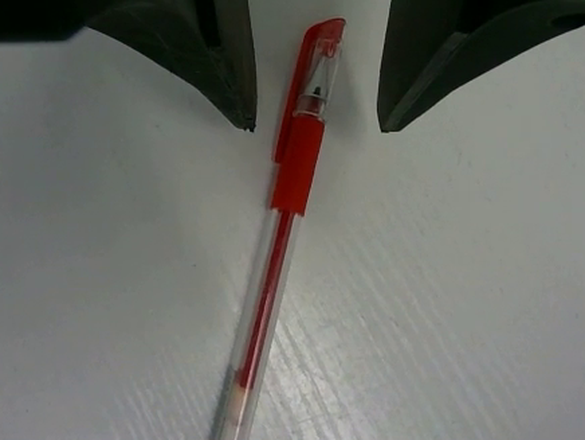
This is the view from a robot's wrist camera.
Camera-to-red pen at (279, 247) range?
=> Approximately 15.6 cm.
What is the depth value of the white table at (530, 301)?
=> Around 17.0 cm.
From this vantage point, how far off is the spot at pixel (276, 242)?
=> Roughly 15.6 cm from the viewpoint.
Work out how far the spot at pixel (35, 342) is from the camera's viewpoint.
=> The depth is 14.3 cm.
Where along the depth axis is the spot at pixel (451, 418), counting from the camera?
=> Maybe 16.0 cm.
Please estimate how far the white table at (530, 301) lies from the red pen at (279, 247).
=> Roughly 8.4 cm.
